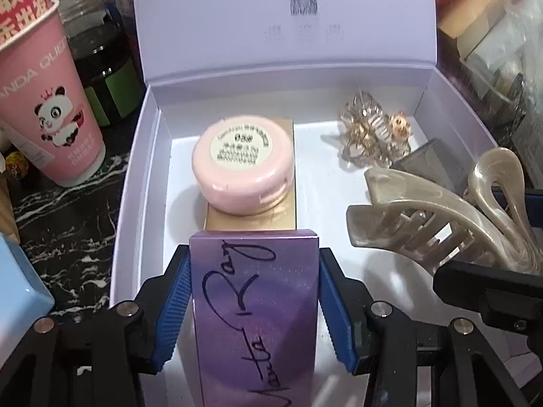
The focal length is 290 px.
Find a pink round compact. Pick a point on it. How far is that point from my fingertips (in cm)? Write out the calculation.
Where the fingertips would meet: pixel (250, 253), depth ≈ 13.1 cm
Pink round compact: pixel (243, 167), depth ≈ 13.0 cm
Forward = object depth − fingertip depth = 13.0 − 13.1 = -0.1 cm
Right of the fingertips ≈ -0.3 cm
Down from the fingertips ≈ -3.9 cm
Straight-line distance = √(forward² + right² + down²) = √((-0.1)² + (-0.3)² + (-3.9)²) = 3.9 cm
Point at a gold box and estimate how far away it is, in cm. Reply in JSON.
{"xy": [285, 222], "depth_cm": 13.8}
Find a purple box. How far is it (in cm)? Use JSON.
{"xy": [254, 319], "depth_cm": 10.4}
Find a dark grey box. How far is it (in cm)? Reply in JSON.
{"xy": [431, 162], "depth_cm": 15.9}
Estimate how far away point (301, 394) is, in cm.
9.8
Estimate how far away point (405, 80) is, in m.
0.198
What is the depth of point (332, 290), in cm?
9.1
